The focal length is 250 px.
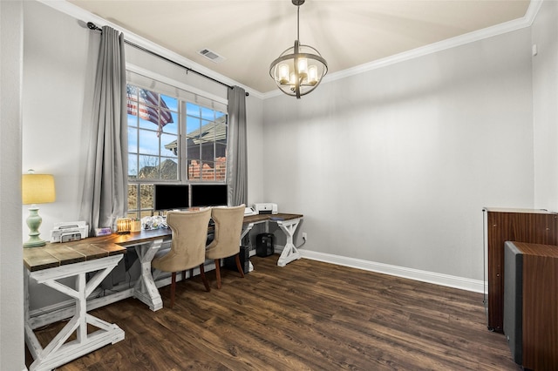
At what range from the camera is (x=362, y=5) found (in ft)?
7.67

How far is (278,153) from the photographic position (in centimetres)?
447

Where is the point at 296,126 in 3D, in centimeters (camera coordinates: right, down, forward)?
(30, -99, 425)

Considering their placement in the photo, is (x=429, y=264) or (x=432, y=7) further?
(x=429, y=264)

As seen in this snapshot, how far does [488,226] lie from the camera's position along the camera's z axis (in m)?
2.10

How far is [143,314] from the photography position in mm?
2361

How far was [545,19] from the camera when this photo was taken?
221cm

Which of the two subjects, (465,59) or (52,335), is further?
(465,59)

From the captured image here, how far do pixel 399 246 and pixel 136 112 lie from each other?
12.0 ft

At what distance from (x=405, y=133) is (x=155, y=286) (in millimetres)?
3475

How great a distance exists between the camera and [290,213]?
14.1 feet

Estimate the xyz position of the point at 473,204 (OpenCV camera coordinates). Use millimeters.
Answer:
(2205, 212, 2844)

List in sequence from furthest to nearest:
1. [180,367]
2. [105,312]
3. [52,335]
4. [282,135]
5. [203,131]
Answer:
[282,135]
[203,131]
[105,312]
[52,335]
[180,367]

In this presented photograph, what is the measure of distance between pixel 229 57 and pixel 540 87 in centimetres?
334

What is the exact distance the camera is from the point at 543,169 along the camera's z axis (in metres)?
2.33

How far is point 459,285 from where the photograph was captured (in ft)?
9.57

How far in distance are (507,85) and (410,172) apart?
1.29 metres

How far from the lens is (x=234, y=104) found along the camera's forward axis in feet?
13.1

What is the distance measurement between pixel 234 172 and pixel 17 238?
265 centimetres

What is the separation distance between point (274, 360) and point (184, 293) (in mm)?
1485

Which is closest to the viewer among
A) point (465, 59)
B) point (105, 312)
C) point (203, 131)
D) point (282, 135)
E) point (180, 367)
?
point (180, 367)

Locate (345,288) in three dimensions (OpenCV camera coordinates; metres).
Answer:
(0.78, 1.21, 2.95)
